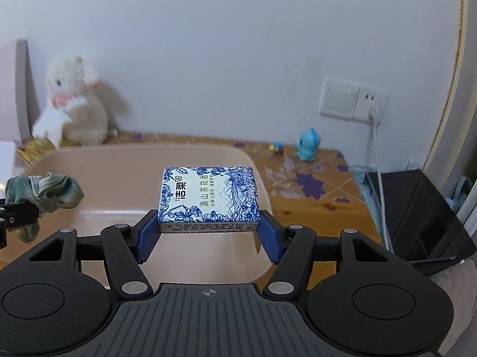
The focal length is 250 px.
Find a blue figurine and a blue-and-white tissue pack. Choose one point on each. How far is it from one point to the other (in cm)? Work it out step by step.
Blue figurine: pixel (307, 146), depth ≈ 49.5 cm
Blue-and-white tissue pack: pixel (209, 196), depth ≈ 13.8 cm
Difference across the image ≈ 20.8 cm
Depth difference = 49.5 - 13.8 = 35.7 cm
Total distance = sqrt(difference across the image^2 + depth difference^2) = sqrt(20.8^2 + 35.7^2) = 41.3 cm
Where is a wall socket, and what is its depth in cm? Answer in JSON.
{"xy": [354, 100], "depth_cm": 48.1}
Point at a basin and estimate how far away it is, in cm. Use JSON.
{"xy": [118, 165], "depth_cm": 32.7}
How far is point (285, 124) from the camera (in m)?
0.546
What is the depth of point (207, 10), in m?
0.436
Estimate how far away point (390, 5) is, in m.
0.352
